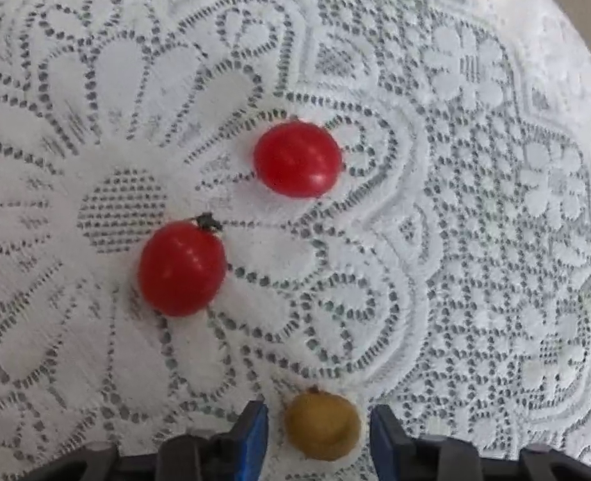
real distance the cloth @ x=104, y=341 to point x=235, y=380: 0.053 meters
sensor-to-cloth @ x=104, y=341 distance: 0.167 meters
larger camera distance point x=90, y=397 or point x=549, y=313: Point x=549, y=313
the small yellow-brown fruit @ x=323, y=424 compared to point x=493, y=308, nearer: The small yellow-brown fruit @ x=323, y=424
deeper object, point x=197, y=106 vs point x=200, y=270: Point x=197, y=106
